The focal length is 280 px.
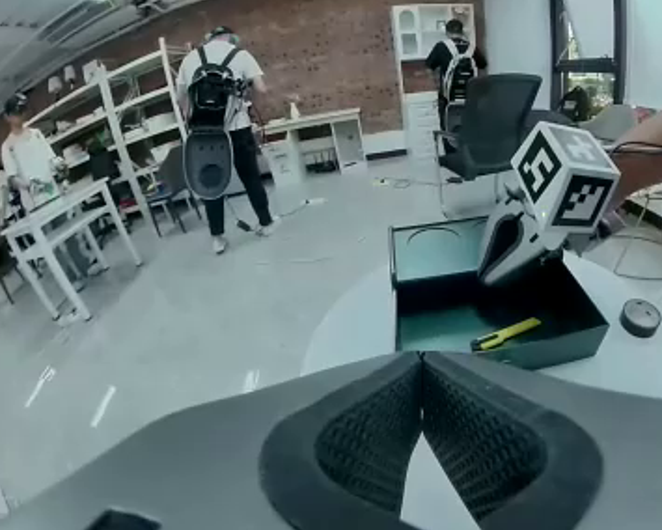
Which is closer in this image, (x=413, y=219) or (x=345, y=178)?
(x=413, y=219)

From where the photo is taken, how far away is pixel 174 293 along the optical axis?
6.781ft

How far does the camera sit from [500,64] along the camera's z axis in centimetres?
261.6

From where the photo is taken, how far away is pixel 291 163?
3.44 meters

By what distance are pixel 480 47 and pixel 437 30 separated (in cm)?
81.0

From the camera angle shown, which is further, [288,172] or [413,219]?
[288,172]

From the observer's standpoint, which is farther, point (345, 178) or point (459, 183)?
point (345, 178)

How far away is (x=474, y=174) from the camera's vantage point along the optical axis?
1.50 meters

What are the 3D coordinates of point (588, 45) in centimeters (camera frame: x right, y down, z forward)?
(238.7, -212.8, 144.6)

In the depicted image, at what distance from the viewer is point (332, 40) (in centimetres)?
301.3

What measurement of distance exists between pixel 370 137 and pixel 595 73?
2949 mm

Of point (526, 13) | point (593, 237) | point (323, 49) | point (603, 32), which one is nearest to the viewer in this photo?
point (593, 237)

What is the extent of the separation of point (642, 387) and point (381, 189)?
2.79m

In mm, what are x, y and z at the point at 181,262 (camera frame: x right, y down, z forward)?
(-1279, 5, 2457)

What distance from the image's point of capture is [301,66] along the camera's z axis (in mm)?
3240

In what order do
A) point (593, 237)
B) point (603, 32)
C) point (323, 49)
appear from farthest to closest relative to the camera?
point (323, 49) > point (603, 32) > point (593, 237)

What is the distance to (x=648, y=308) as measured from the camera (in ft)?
0.76

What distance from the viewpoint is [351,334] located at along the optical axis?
1.350 feet

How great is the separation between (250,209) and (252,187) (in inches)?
33.73

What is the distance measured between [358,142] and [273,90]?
1401 millimetres

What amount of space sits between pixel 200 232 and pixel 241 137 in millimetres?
1227

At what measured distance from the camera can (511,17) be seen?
2.02m

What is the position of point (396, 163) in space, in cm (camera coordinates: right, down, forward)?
(81.8, -133.6, 347.7)
